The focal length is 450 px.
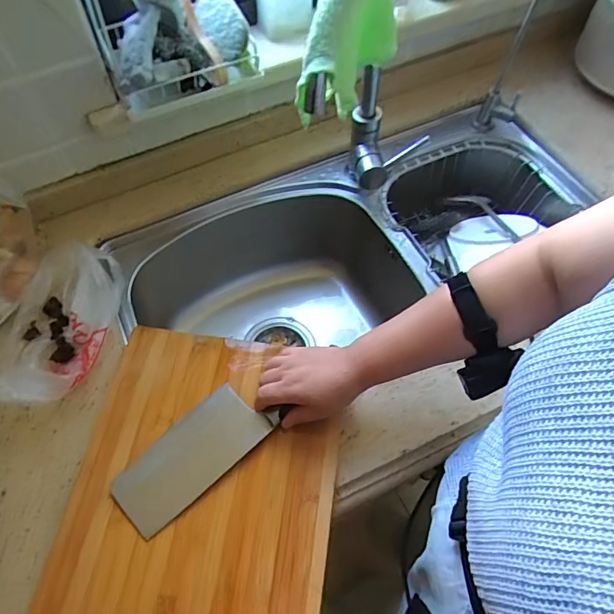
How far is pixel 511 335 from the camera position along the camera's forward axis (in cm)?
44.7

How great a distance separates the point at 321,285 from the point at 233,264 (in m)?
0.175

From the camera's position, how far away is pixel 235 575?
438 mm

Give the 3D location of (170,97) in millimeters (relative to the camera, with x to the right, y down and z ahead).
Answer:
(-189, -286, 632)

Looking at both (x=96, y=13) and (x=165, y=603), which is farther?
(x=96, y=13)

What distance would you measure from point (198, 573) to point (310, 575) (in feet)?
0.372

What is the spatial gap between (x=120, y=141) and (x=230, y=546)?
1.905 ft

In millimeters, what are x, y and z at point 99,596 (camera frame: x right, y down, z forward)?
(-212, 295, 431)

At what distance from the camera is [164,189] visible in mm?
762

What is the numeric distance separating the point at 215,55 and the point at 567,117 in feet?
1.948

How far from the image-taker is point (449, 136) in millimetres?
842

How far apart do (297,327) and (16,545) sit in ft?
1.854

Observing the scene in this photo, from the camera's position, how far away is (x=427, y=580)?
0.445m

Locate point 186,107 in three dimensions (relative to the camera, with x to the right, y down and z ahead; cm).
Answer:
(-17.0, -27.8, 64.6)

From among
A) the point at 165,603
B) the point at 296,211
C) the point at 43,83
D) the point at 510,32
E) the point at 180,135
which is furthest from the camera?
the point at 510,32

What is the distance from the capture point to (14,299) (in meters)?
0.595

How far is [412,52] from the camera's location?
81.1 centimetres

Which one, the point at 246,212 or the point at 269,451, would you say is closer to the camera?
the point at 269,451

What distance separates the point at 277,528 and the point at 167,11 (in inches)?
25.25

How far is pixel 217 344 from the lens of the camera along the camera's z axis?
581mm

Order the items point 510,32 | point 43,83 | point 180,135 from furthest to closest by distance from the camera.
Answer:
point 510,32
point 180,135
point 43,83

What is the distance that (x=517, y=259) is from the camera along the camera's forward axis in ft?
1.410

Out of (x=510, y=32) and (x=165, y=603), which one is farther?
(x=510, y=32)
